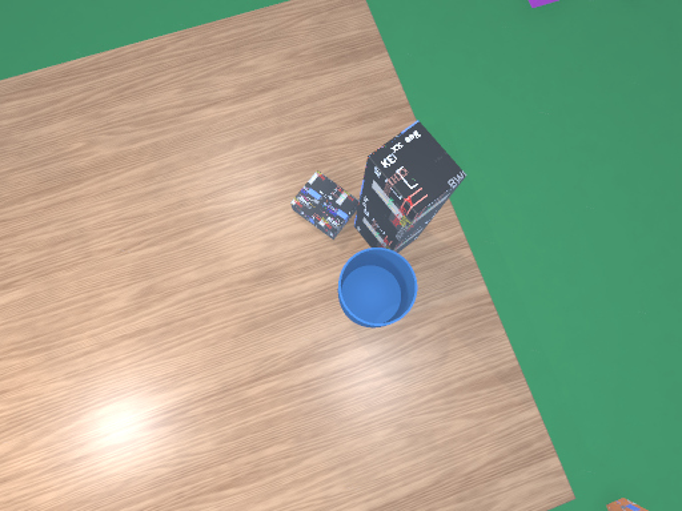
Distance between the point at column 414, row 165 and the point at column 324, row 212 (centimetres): 22.4
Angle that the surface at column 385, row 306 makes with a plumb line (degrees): 90
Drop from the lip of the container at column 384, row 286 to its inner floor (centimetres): 9.1
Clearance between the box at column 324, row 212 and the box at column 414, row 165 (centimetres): 1.1
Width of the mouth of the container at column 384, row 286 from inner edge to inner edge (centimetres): 9.1
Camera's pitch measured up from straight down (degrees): 12
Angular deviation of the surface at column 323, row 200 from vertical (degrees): 90
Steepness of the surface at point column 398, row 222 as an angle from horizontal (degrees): 90
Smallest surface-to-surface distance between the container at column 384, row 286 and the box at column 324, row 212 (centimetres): 5.0
